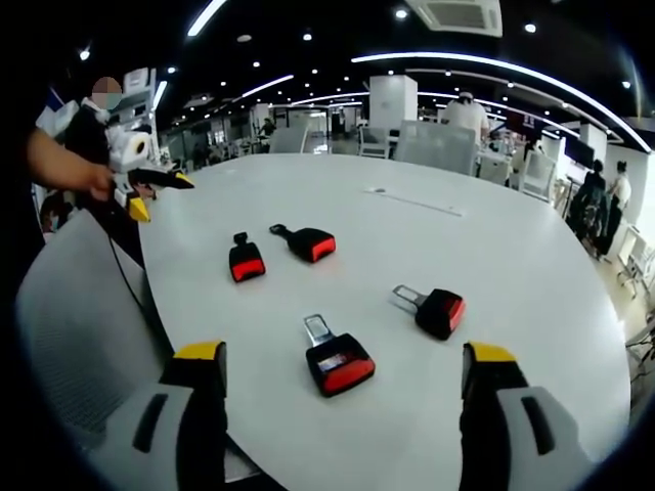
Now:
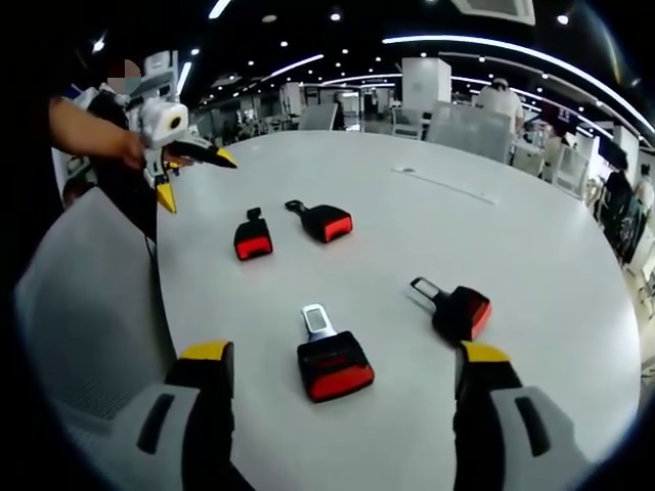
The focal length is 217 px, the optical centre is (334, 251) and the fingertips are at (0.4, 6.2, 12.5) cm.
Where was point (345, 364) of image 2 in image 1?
[350, 360]
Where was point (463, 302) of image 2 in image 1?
[439, 301]
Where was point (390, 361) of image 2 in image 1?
[385, 355]
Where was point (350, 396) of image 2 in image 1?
[356, 387]
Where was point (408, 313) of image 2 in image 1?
[394, 316]
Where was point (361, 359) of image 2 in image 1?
[363, 354]
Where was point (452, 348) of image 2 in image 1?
[437, 340]
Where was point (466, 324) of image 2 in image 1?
[445, 319]
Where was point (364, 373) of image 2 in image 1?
[367, 366]
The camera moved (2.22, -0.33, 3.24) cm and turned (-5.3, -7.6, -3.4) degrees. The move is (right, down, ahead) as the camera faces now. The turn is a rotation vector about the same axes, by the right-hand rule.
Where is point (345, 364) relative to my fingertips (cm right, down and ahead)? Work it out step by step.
Same point in image 1: (350, 360)
Lens distortion: small
Corrected for the turn = (350, 360) rotated by (5.3, 7.6, 3.4) degrees = (372, 339)
Parallax in x = 372 - 345 = 27 px
Pixels from centre = 372 - 334 = 38 px
Depth = (focal length * move right - pixels from centre * move ahead) / parallax = (217 * 2.22 - 38 * 3.24) / 27 = (481.74 - 123.12) / 27 = 358.62 / 27 = 13.3 cm
Right of the camera ~ 0.7 cm
Down from the camera ~ 7.7 cm
From the fingertips = (right, down, depth) - fingertips = (0.7, 7.7, 13.3) - (0.4, 6.2, 12.5) = (0.3, 1.5, 0.8) cm
Between the fingers? maybe
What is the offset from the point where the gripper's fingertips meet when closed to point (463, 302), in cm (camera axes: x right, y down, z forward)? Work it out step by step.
Same point in image 1: (439, 301)
Lens distortion: too large to triangulate
Depth ~ 16.3 cm
Right of the camera ~ 11.3 cm
Down from the camera ~ 4.4 cm
From the fingertips = (right, down, depth) - fingertips = (11.3, 4.4, 16.3) - (0.4, 6.2, 12.5) = (10.9, -1.8, 3.8) cm
Between the fingers? no
